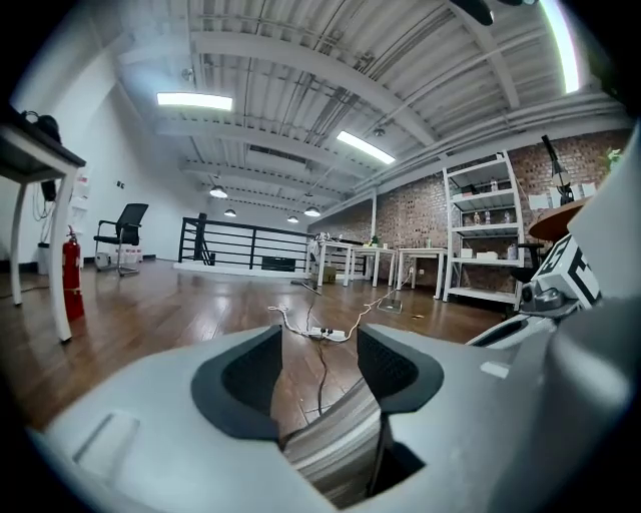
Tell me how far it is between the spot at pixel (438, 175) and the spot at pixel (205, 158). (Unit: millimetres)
Just about 5581 millimetres.
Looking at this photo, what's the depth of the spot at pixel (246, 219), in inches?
The depth is 226.4 inches.
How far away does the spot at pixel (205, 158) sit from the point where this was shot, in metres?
3.129 metres.
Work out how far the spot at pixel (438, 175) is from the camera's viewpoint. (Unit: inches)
About 91.6 inches from the camera.
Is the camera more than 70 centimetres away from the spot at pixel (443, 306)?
Yes
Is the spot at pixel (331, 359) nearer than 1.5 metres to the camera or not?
Yes
